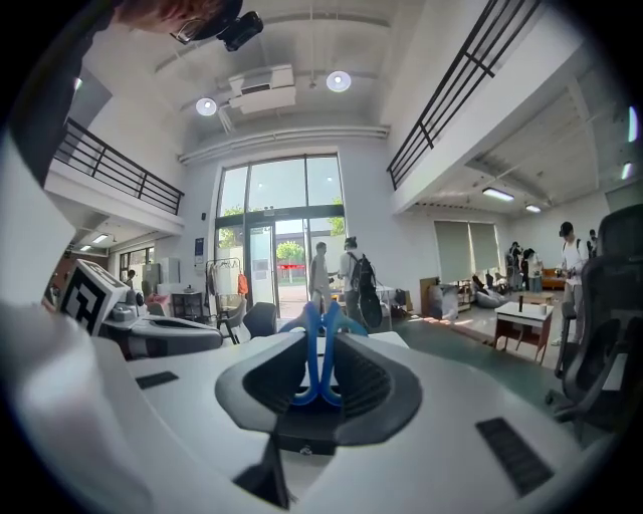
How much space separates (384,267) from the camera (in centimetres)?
337.6

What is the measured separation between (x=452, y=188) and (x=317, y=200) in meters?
3.101

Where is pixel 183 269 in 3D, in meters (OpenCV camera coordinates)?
(-3.595, 0.333, 3.085)

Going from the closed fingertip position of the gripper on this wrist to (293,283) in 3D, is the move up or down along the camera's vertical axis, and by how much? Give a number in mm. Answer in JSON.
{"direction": "down", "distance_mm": 602}

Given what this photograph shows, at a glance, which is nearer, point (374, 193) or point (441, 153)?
point (441, 153)

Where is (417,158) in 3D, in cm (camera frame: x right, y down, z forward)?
(187.5, -196.0, 240.9)

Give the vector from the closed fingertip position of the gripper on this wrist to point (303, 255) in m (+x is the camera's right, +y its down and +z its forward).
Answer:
(-0.454, -0.081, 3.538)

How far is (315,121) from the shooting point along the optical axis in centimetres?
342.1

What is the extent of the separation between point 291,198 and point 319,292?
100.67 inches

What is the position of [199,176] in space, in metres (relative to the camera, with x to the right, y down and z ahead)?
(-3.565, -2.328, 3.352)

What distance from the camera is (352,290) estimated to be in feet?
6.576

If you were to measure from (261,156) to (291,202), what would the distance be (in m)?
1.724

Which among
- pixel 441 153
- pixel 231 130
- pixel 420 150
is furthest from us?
pixel 231 130

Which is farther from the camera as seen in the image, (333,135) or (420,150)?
(333,135)

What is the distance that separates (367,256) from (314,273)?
1523 mm

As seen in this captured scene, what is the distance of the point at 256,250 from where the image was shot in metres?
3.599

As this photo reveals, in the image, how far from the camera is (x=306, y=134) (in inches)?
132.60

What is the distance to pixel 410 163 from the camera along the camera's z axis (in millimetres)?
2690

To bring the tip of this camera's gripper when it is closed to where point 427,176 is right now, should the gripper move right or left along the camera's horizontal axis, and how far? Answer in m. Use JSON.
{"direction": "right", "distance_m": 1.746}

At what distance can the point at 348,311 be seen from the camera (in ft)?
6.814

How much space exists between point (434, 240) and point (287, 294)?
4025 millimetres

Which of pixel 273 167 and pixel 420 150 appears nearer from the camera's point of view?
pixel 420 150

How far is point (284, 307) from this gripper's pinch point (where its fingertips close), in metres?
3.739

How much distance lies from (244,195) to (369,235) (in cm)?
340.0

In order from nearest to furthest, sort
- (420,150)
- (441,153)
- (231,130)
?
(441,153) < (420,150) < (231,130)

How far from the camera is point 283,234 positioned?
11.993 feet

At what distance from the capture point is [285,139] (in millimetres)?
3490
